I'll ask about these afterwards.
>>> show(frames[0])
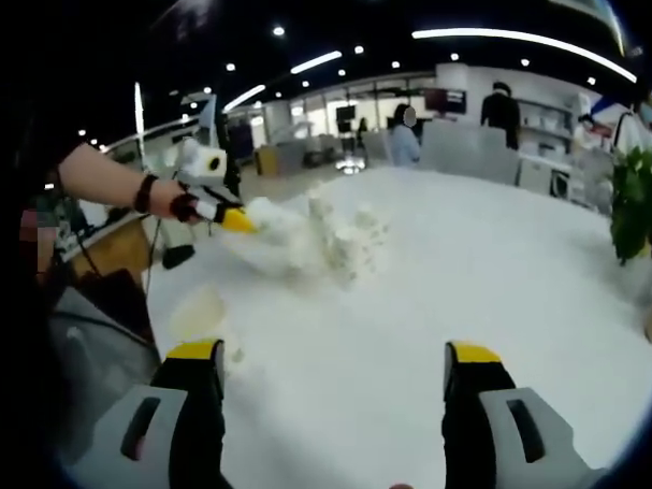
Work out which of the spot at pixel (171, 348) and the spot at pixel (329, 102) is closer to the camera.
spot at pixel (171, 348)
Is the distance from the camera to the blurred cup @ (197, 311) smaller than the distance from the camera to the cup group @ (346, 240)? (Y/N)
Y
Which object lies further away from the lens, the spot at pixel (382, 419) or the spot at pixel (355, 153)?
spot at pixel (355, 153)
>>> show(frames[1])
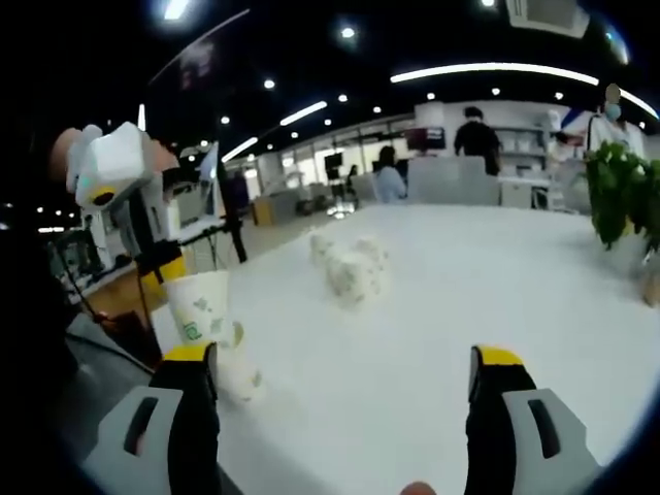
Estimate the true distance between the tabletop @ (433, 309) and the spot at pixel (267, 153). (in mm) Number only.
5701
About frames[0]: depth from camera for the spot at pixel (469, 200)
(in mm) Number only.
623
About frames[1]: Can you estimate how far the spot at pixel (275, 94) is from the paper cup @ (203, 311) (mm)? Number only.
4356
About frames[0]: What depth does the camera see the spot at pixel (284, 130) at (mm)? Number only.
4745
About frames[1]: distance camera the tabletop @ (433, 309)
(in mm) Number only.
303
